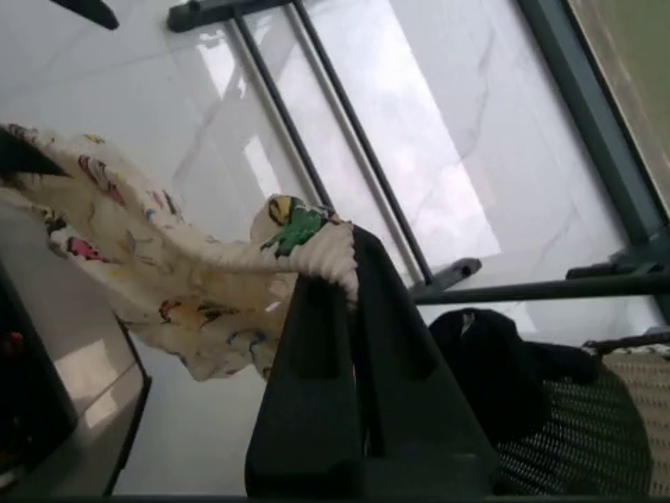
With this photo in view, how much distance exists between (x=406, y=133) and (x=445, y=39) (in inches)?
11.27

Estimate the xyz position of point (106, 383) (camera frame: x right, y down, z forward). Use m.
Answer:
(-0.289, 0.168, 0.548)

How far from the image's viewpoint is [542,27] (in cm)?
120.8

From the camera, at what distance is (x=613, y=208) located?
1253 mm

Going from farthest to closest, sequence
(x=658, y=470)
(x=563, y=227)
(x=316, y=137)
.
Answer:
(x=563, y=227)
(x=316, y=137)
(x=658, y=470)

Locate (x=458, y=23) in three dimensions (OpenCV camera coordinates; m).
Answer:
(0.313, -0.580, 1.159)

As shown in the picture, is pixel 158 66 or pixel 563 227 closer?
pixel 158 66

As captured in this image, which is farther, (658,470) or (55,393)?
(658,470)

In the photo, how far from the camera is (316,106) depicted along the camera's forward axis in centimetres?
98.8

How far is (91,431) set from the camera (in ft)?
1.751

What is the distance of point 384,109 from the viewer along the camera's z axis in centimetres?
104.9

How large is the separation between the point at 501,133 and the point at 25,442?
1.156 metres

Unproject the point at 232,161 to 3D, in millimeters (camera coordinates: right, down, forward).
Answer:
(-208, -183, 906)

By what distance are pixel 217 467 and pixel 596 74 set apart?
52.02 inches

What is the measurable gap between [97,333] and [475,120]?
97.4 centimetres

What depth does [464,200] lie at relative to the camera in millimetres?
1094

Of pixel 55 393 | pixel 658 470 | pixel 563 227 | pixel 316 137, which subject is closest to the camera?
pixel 55 393

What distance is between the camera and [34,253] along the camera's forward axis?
0.533 metres

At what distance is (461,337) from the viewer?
1.834ft

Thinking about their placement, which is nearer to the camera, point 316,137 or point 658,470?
point 658,470

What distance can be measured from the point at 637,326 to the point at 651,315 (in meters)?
0.062

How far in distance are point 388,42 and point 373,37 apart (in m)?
0.041

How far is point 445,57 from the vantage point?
113.2 centimetres
